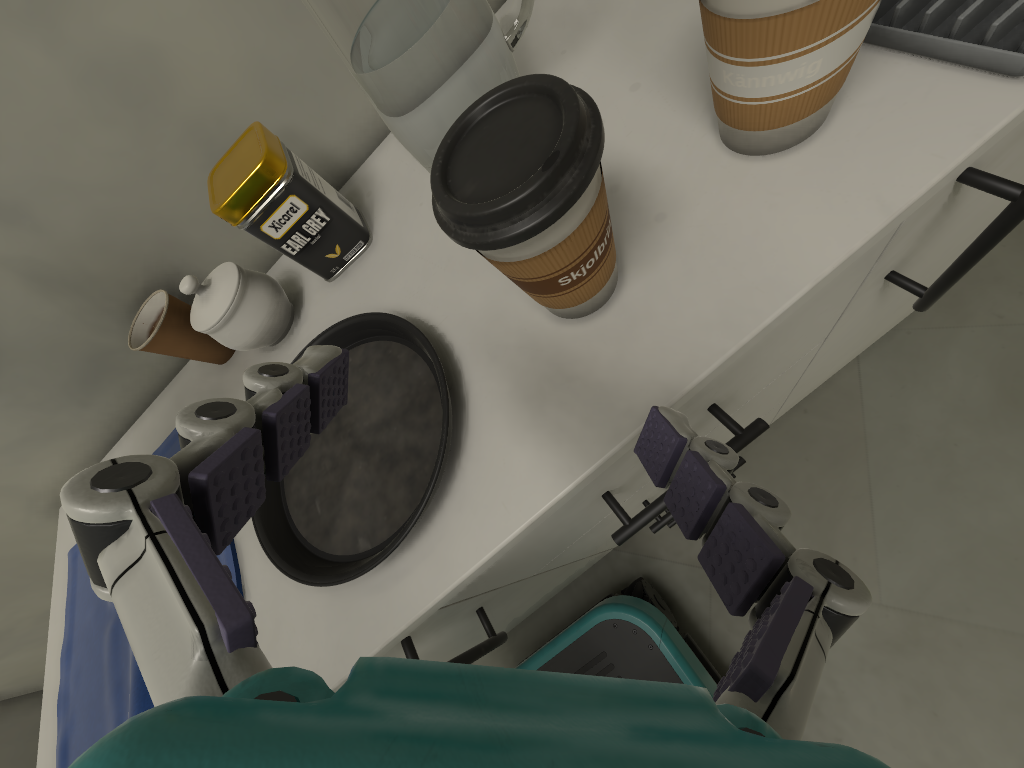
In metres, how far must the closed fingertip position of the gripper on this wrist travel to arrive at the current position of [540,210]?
0.083

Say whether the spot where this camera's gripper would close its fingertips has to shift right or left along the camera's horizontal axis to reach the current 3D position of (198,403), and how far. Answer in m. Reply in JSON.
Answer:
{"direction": "left", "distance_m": 0.070}

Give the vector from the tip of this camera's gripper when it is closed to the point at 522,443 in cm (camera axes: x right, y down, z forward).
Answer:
(1.1, 3.3, 11.1)

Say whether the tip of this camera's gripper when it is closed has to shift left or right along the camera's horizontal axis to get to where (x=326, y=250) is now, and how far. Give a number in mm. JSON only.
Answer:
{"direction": "left", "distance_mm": 185}

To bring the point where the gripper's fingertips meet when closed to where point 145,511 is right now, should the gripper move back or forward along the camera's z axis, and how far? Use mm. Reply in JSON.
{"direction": "back", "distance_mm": 85}

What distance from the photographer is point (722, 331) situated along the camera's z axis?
0.224 m

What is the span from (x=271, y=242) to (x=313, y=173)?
0.082 metres

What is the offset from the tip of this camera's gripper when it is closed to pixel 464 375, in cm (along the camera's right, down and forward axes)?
(-3.3, -1.4, 15.0)

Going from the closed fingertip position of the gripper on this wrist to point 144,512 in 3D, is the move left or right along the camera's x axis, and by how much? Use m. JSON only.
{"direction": "left", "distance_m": 0.058}

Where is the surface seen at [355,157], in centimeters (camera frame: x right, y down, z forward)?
(-18.8, -27.3, 45.9)

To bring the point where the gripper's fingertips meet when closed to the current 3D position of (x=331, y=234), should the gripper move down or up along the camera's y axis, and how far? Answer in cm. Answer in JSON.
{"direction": "up", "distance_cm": 15.6}

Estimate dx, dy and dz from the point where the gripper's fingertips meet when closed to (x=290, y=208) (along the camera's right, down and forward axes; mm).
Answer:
(-196, -166, 195)

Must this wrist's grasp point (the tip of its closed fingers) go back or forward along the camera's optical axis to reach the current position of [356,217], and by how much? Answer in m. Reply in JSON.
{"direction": "forward", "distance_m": 0.254}

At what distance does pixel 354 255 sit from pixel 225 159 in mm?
130

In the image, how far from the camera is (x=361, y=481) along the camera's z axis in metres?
0.310

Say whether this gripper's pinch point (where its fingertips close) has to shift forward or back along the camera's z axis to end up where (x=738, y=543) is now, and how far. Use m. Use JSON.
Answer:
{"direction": "back", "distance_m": 0.052}

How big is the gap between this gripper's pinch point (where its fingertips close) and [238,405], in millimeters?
84

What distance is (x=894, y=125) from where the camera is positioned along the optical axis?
0.706 ft

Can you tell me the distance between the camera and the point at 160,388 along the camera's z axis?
527 mm

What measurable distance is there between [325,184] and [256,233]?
0.284 ft
